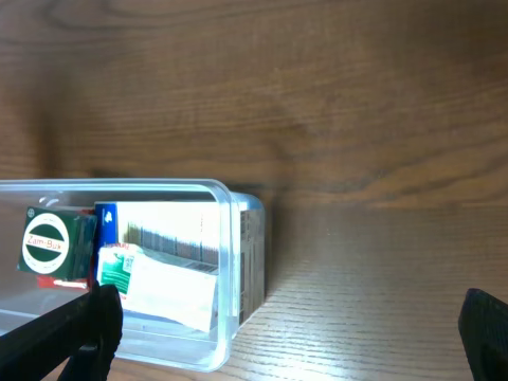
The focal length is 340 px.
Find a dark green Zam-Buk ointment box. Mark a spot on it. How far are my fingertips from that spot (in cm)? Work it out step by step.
Where the fingertips would meet: at (289, 315), depth ~ 9.5 cm
Dark green Zam-Buk ointment box: at (56, 252), depth ~ 31.7 cm
Forward = object depth - fingertip depth = 31.7 - 9.5 = 22.2 cm
Right of the fingertips ~ -21.7 cm
Down from the fingertips ~ 2.4 cm
Straight-line distance = sqrt(forward**2 + right**2 + down**2) = sqrt(22.2**2 + (-21.7)**2 + 2.4**2) = 31.1 cm
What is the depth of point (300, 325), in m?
0.313
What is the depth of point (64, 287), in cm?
34.2
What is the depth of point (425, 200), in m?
0.285
